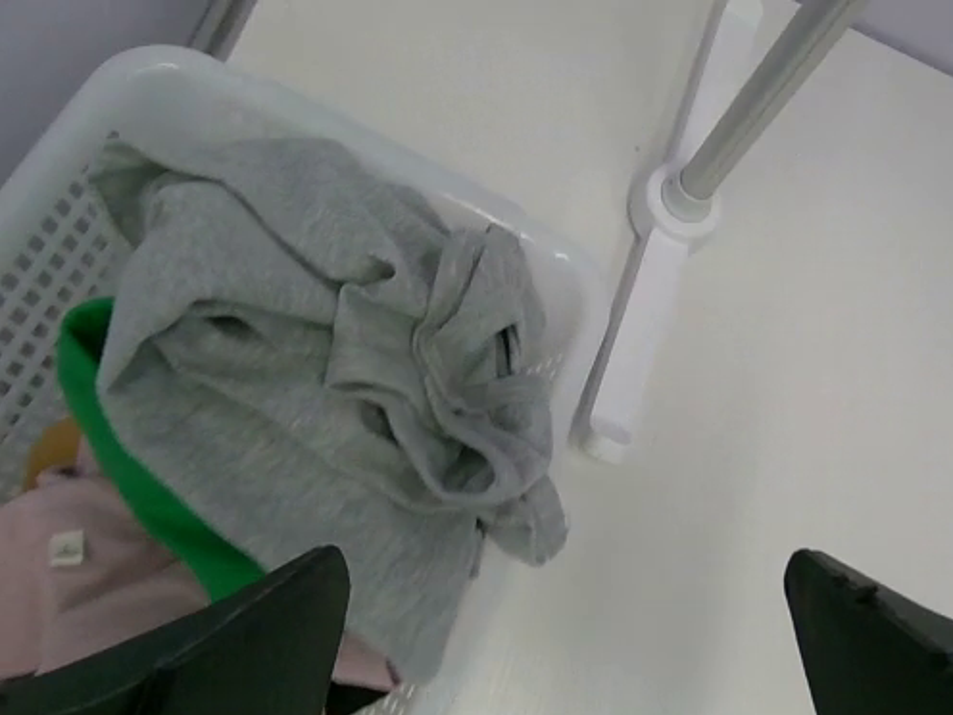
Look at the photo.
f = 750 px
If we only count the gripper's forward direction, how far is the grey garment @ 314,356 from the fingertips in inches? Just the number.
5.5
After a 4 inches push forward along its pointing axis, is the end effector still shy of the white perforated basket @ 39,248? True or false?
true
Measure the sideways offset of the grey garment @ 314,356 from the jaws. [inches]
left by 4.1
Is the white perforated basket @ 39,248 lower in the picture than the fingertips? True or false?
false
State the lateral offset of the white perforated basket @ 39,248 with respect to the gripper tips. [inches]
left by 9.9
